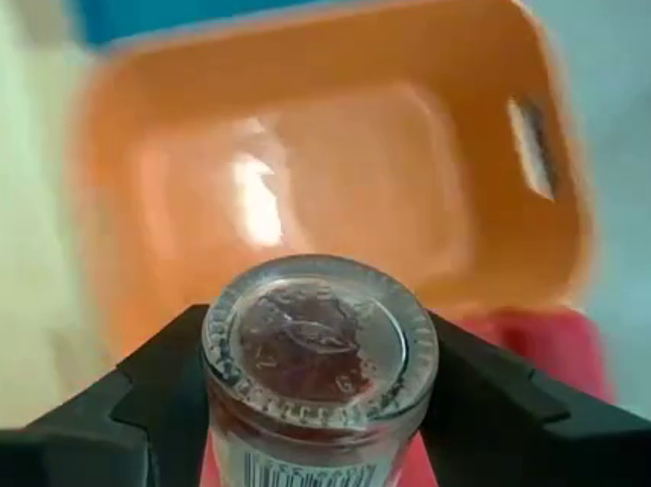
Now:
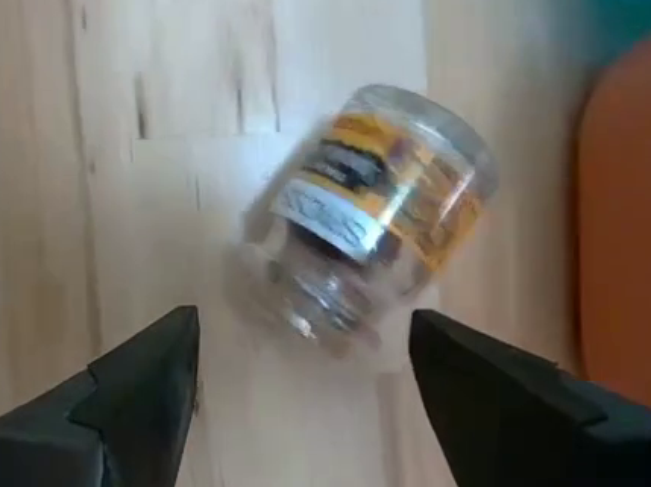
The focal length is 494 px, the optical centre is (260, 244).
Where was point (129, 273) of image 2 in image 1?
out of view
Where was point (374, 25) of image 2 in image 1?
[46, 160]
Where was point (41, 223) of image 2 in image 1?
out of view
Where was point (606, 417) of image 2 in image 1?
on the gripper
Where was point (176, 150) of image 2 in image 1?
out of view
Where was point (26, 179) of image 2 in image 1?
out of view
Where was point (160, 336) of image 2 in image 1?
on the gripper
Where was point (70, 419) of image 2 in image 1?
on the gripper
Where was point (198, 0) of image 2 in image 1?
out of view
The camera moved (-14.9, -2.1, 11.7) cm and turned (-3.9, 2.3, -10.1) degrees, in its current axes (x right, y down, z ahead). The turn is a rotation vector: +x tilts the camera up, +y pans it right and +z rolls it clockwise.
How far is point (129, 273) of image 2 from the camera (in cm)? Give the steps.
Match in image 1: out of view, so can't triangulate
Estimated depth ~ 13.5 cm
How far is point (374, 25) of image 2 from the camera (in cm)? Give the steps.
Match in image 1: (46, 160)
Lens distortion: small
With the camera's turn undone = (46, 160) rotated by (3.9, -2.3, 10.1) degrees = (40, 84)
Shift in x = 40 - 374 = -334 px
Pixels from centre = 40 - 260 = -220 px
Depth = (focal length * move right - pixels from centre * move ahead) / shift = (494 * (-14.9) - (-220) * 11.7) / (-334) = (-7360.6 - (-2574)) / (-334) = -4786.6 / (-334) = 14.3 cm
